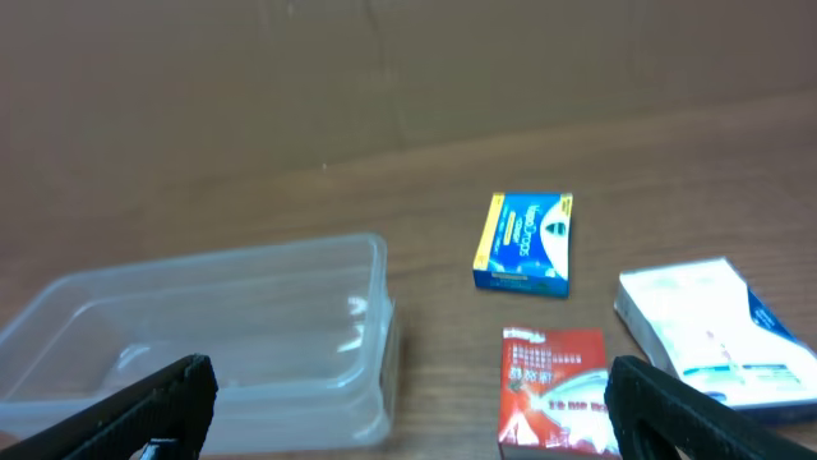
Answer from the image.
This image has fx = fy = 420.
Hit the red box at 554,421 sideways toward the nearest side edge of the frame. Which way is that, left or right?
right
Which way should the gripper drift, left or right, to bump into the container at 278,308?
left
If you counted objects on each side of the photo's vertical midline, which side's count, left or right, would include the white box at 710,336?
right
